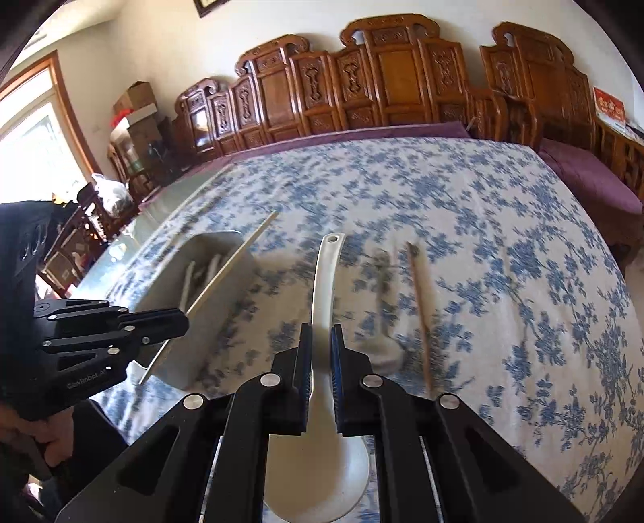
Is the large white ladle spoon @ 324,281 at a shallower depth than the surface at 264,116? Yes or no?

Yes

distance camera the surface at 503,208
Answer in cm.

29 cm

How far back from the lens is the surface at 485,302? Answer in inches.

8 in

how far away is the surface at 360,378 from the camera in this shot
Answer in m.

0.08 m

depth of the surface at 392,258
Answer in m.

0.28 m

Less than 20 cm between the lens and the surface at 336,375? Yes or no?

Yes

